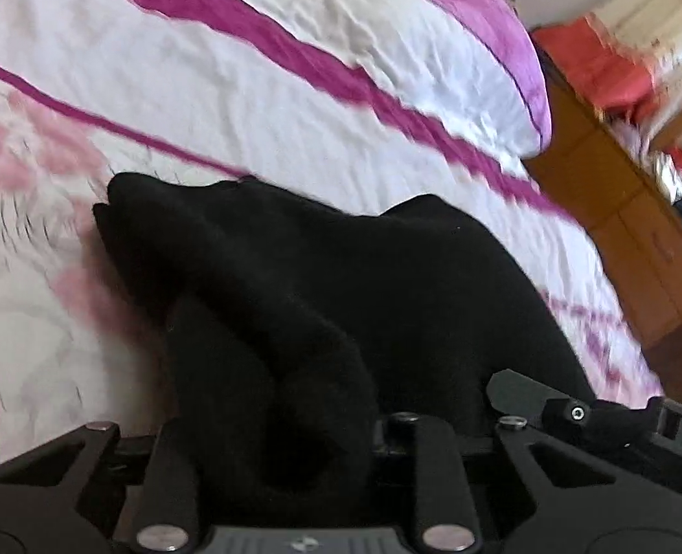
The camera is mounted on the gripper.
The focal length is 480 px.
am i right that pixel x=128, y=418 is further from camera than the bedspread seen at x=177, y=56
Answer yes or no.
no
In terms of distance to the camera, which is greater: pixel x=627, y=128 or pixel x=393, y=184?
pixel x=627, y=128
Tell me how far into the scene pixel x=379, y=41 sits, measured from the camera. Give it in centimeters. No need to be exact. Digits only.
73
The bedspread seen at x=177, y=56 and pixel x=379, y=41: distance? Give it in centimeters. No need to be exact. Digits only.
46
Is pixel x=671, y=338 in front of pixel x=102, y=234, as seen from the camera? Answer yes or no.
no
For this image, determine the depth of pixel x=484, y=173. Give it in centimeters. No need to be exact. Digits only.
77
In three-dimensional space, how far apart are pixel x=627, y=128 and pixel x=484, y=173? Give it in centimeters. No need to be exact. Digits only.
175
